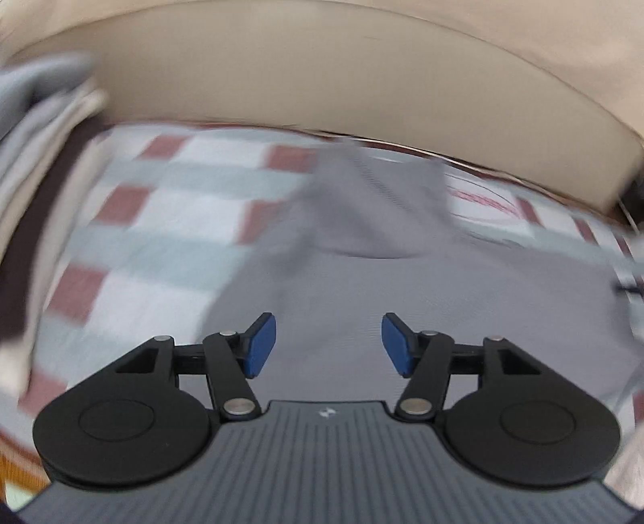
For this image, determine the depth of the grey knitted shirt @ column 362, row 282. In mm, please. Format: JSON
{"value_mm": 288}

Find how much deeper the spot at pixel column 461, row 269 is than the spot at pixel column 413, row 422 in this image. In mm, please. Format: JSON
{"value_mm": 260}

Okay, the checked rug @ column 160, row 225 versus the spot at pixel column 281, row 115: which one's closer to the camera? Format: JSON
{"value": "checked rug @ column 160, row 225"}

In this image, which is closer: the spot at pixel column 340, row 164 or the spot at pixel column 144, row 339? Format: JSON
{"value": "spot at pixel column 144, row 339"}

Give the depth of the spot at pixel column 516, row 256 relative to the camera. In mm, please. Format: JSON
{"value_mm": 348}

Range to the spot at pixel column 306, row 219? In mm, please. Format: JSON
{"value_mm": 331}

